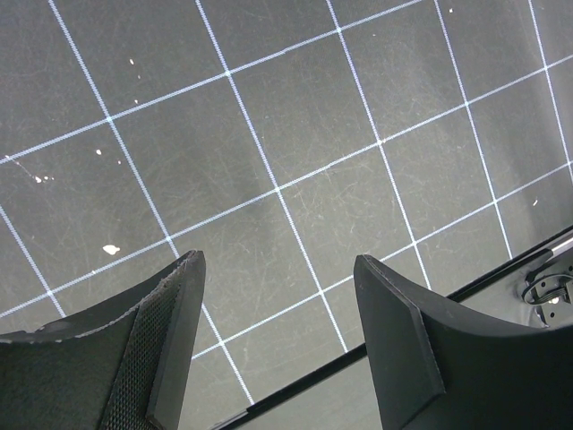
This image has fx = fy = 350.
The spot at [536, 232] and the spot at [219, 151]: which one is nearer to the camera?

The spot at [219, 151]

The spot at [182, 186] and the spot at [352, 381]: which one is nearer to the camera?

The spot at [182, 186]

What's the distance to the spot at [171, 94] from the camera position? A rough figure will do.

Roughly 11 inches

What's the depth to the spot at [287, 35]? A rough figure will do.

Roughly 12 inches

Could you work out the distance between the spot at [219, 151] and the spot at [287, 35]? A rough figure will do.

Roughly 5 inches

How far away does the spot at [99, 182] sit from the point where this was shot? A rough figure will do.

Roughly 11 inches

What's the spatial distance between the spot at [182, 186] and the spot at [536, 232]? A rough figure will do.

Roughly 15 inches

